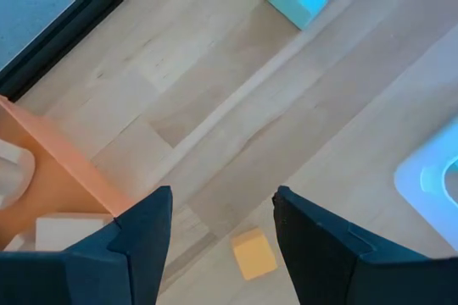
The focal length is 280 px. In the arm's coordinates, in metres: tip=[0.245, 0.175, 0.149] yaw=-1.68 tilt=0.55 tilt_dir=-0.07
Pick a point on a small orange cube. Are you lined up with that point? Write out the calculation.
Small orange cube: pixel (252, 253)
Going straight down, the gripper lands at: (211, 207)
Offset right in the image ≈ 0.033 m
Offset up in the image ≈ -0.039 m
Image right, in the arm's axes = (cos(yaw), sin(yaw)) = (cos(-1.68), sin(-1.68)) = (-0.109, -0.994)
Image up, in the arm's axes = (-sin(yaw), cos(yaw)) = (0.994, -0.109)
Move = offset right · image right + offset up · image up = 0.033 · (-0.109, -0.994) + (-0.039) · (0.994, -0.109) = (-0.042, -0.029) m
New position = tip + move = (0.245, 0.175) + (-0.042, -0.029) = (0.203, 0.146) m
Distance to move = √((-0.042)² + (-0.029)²) = 0.051 m
Lined up (within 0.02 m)? 0.051 ≥ 0.02, so no
